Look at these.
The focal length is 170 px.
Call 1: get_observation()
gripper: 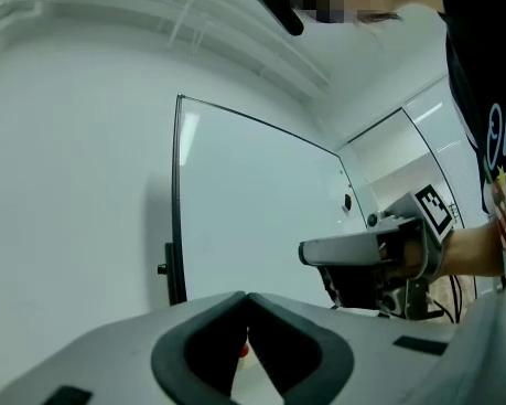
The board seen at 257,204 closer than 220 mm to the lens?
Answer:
No
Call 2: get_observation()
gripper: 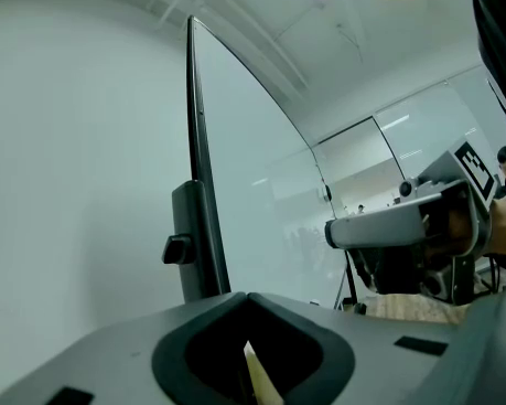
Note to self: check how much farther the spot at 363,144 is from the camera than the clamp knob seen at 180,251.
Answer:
The depth of the spot at 363,144 exceeds that of the clamp knob seen at 180,251 by 2216 mm.
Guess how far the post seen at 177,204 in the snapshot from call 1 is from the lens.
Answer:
The camera sees the post seen at 177,204 in the snapshot from call 1 at a depth of 375 mm.
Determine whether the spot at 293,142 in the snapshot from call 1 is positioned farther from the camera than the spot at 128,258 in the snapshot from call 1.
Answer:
Yes
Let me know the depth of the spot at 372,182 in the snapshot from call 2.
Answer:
The spot at 372,182 in the snapshot from call 2 has a depth from the camera of 2647 mm.
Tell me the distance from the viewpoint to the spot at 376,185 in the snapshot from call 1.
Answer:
The z-distance from the camera to the spot at 376,185 in the snapshot from call 1 is 2382 mm.
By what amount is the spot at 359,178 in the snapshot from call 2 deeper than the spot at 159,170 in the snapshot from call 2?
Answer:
The range offset of the spot at 359,178 in the snapshot from call 2 beyond the spot at 159,170 in the snapshot from call 2 is 2137 mm.
